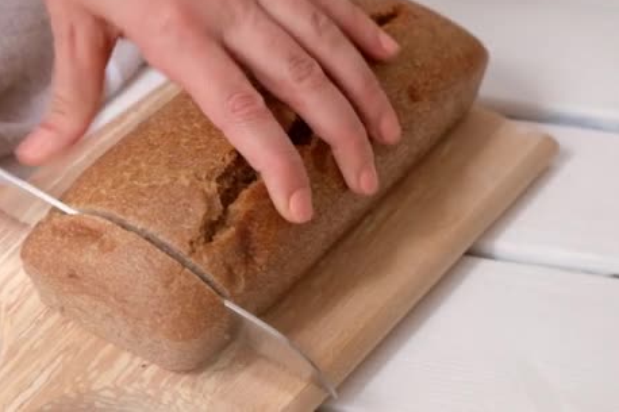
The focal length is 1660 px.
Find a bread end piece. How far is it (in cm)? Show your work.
Position in the image: (125, 292)
Edge pixels: (30, 235), (222, 346)
Size in the image = √((222 - 30)² + (346 - 235)²) = 222 px
True size ≈ 8.3 cm
Depth = focal length · true size / size in the image = 1660 · 8.3 / 222 = 62.1 cm
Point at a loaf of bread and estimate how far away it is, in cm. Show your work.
Position in the image: (229, 203)
Edge pixels: (58, 308), (484, 49)
Size in the image = √((484 - 58)² + (308 - 49)²) = 499 px
True size ≈ 19.1 cm
Depth = focal length · true size / size in the image = 1660 · 19.1 / 499 = 63.5 cm
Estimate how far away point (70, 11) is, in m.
0.68
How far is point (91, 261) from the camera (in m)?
0.62
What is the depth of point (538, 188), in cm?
71.7
